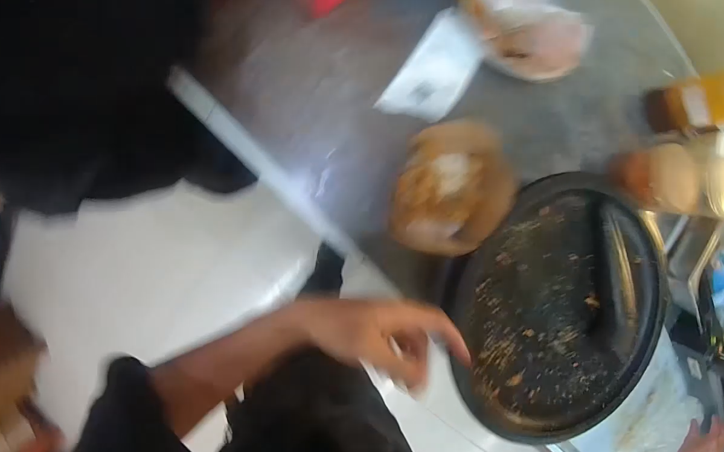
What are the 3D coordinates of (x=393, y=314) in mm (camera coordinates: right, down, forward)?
(25, 70, 288)

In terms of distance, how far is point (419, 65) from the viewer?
436mm

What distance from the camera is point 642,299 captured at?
1.464 feet

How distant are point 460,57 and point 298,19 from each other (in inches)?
8.62

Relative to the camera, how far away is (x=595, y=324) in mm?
444

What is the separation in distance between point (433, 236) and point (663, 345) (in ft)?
1.884

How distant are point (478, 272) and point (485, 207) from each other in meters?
0.075

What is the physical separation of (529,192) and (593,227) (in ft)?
0.375

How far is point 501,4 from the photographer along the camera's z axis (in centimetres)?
41.6

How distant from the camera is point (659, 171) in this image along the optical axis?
0.376 meters

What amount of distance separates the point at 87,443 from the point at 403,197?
405mm

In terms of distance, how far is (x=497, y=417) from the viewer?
41.5 centimetres

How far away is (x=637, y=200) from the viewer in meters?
0.417

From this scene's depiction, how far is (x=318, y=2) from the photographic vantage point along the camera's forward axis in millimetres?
440

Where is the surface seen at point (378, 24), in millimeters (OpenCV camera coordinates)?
(23, -278, 456)

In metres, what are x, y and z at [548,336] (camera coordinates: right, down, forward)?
(0.255, 0.144, 0.445)

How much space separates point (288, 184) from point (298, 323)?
0.221 m

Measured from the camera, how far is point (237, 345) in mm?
285
